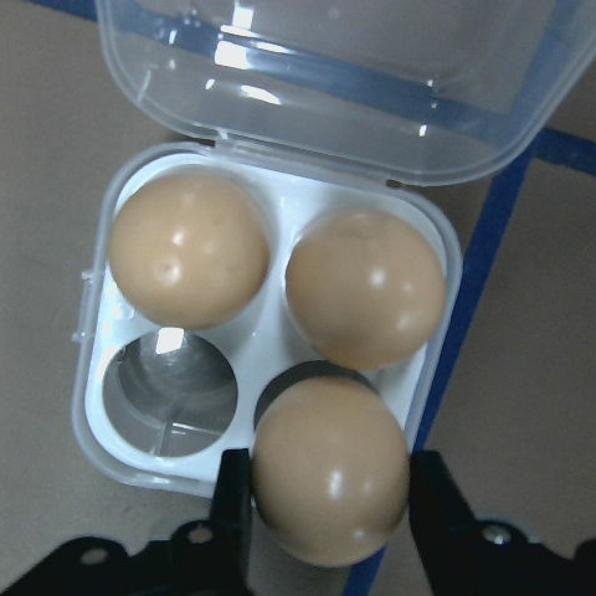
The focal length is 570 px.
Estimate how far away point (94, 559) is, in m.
0.102
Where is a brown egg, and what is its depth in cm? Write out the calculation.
Location: (332, 469)
Opposite edges: (251, 465), (407, 465)
Size in pixels = 407 - 251 = 156 px
Real size ~ 4.0 cm
Distance = focal length * real size / size in pixels = 570 * 4.0 / 156 = 14.6 cm
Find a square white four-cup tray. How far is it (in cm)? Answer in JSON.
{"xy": [111, 410], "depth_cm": 17.8}
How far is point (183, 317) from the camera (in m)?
0.144
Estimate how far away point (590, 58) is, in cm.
18.1
